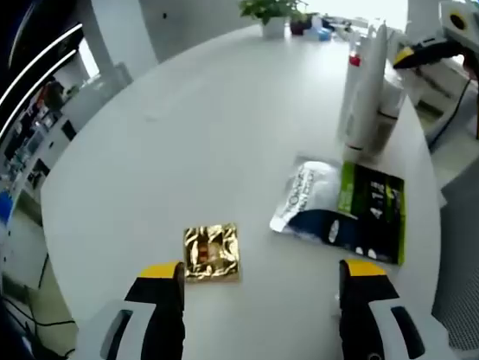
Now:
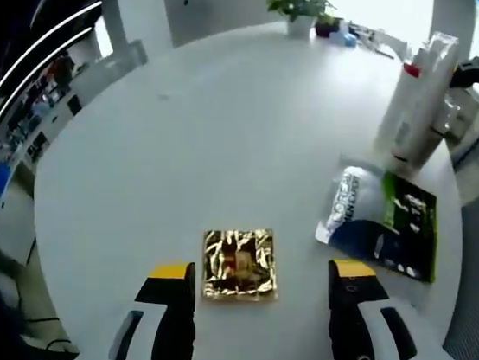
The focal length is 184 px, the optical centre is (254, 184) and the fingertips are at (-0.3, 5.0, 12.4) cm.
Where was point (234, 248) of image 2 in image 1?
[206, 240]
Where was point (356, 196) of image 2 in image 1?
[311, 188]
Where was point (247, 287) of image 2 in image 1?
[217, 271]
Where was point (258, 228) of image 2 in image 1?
[225, 222]
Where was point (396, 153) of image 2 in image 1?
[350, 143]
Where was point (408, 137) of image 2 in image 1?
[355, 127]
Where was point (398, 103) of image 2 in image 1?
[347, 95]
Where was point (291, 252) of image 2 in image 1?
[253, 240]
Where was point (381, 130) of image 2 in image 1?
[339, 122]
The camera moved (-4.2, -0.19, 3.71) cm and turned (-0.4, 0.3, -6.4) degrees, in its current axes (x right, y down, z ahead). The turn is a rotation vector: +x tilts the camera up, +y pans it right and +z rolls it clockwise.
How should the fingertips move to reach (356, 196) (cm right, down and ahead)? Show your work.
Same point in image 1: (311, 188)
Lens distortion: too large to triangulate
Depth by eye ~ 17.1 cm
Right of the camera ~ 10.6 cm
Down from the camera ~ 1.3 cm
Offset = (right, down, depth) - fingertips = (10.6, 1.3, 17.1) - (-0.3, 5.0, 12.4) = (10.9, -3.7, 4.7) cm
Is that point where the fingertips would close? no
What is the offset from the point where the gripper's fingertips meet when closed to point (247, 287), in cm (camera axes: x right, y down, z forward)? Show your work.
Same point in image 1: (217, 271)
Lens distortion: too large to triangulate
Depth by eye ~ 13.2 cm
Right of the camera ~ -0.6 cm
Down from the camera ~ 8.4 cm
Offset = (right, down, depth) - fingertips = (-0.6, 8.4, 13.2) - (-0.3, 5.0, 12.4) = (-0.3, 3.4, 0.8) cm
Is that point where the fingertips would close? no
